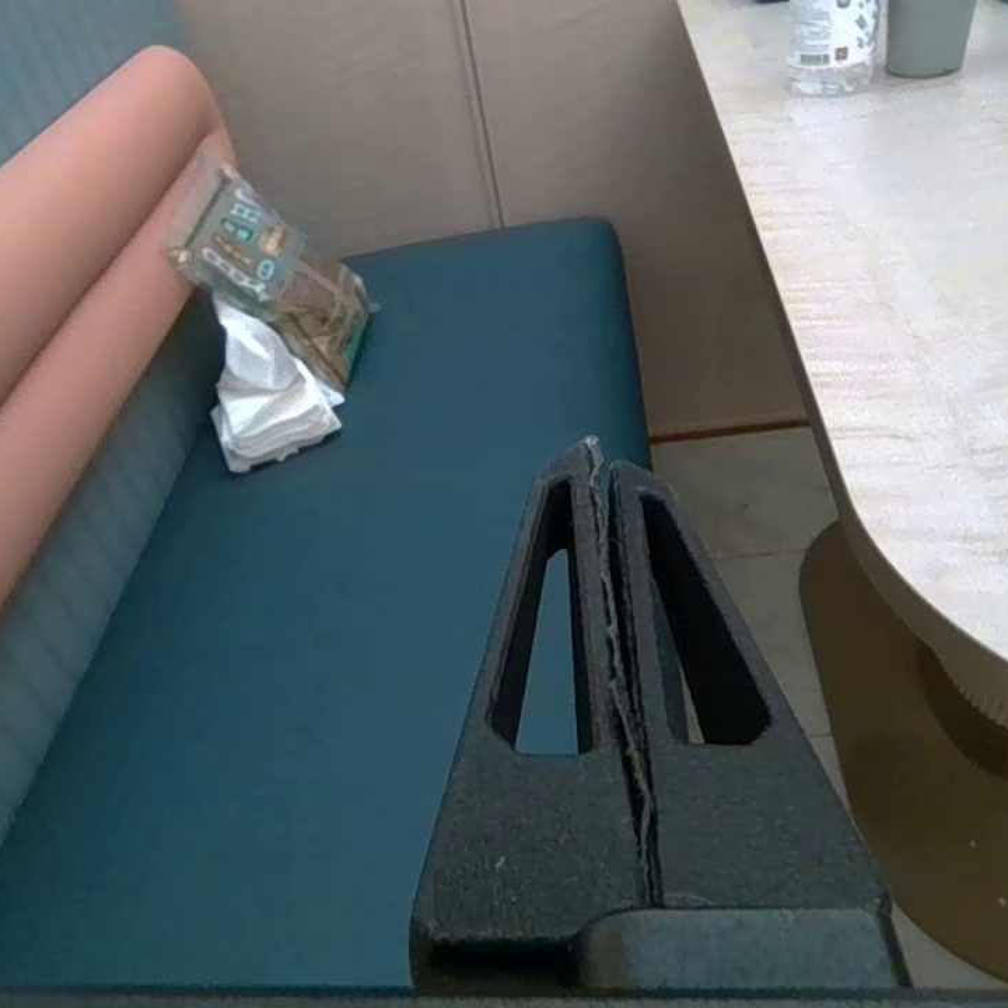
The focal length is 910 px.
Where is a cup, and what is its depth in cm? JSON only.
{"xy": [917, 39], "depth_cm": 77.2}
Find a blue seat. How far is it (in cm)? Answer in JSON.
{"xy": [207, 863], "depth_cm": 67.4}
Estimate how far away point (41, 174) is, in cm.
87.1
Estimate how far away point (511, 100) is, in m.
1.437
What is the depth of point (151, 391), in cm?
105.3
